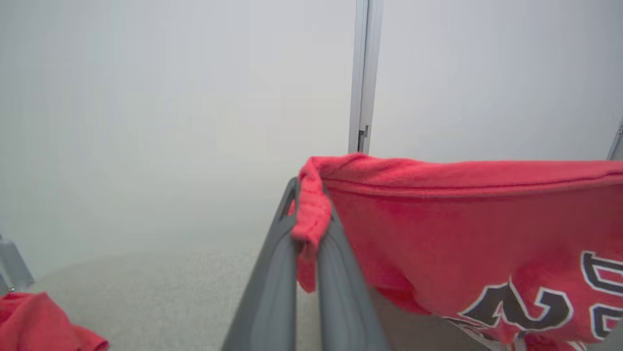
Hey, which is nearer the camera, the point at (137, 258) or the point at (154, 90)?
point at (137, 258)
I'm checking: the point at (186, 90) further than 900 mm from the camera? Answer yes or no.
No
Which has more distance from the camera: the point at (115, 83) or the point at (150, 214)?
point at (150, 214)
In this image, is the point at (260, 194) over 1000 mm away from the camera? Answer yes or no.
No
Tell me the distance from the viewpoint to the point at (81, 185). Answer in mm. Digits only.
599
